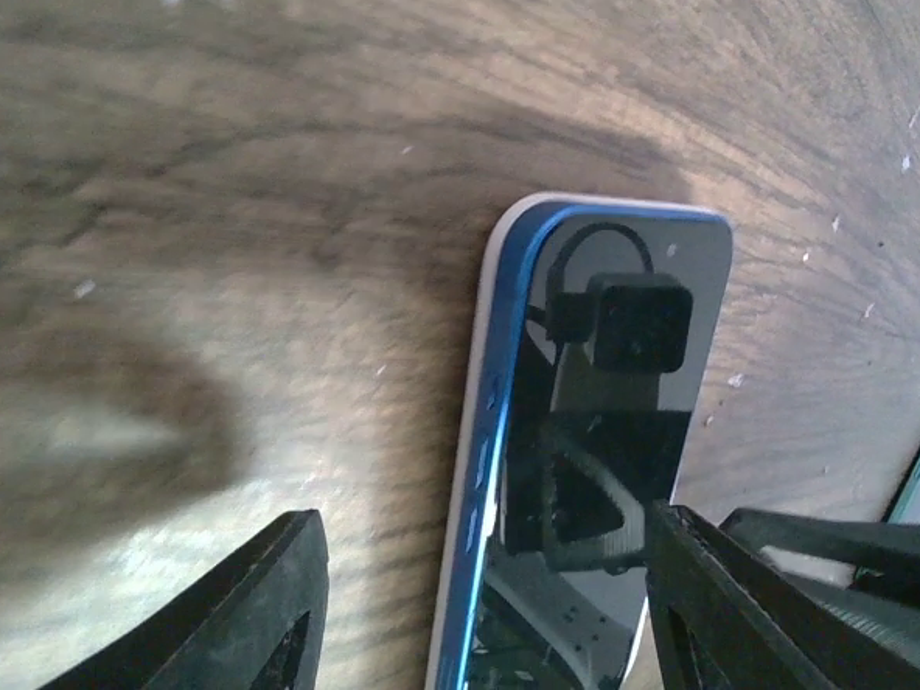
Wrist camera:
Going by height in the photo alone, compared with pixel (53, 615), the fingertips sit higher.
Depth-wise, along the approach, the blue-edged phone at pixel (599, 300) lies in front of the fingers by 3.9 cm.
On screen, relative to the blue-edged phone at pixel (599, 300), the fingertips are lower.
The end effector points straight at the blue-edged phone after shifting 2.2 cm to the right and 2.5 cm up.
